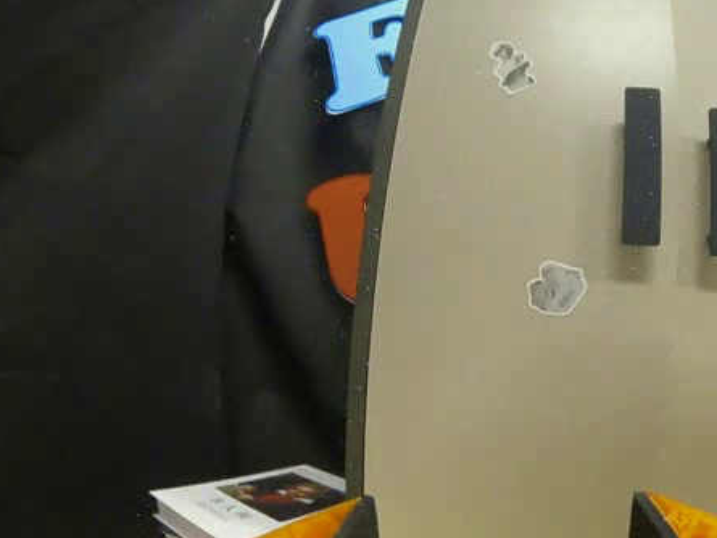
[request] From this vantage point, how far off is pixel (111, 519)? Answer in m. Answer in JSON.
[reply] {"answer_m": 0.715}
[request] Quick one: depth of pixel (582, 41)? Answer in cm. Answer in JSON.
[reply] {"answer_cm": 38.4}
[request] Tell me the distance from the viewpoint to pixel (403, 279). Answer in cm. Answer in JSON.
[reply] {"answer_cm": 41.7}
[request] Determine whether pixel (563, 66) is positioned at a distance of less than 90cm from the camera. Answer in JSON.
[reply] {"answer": true}
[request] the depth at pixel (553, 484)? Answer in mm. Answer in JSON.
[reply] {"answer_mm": 365}
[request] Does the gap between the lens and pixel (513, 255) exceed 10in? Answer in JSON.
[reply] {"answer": true}
